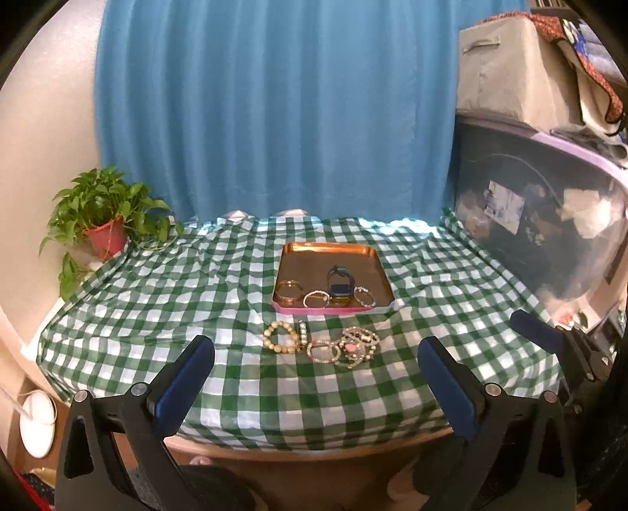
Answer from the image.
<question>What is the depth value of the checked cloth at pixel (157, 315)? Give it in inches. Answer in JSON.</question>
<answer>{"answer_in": 16.9}</answer>
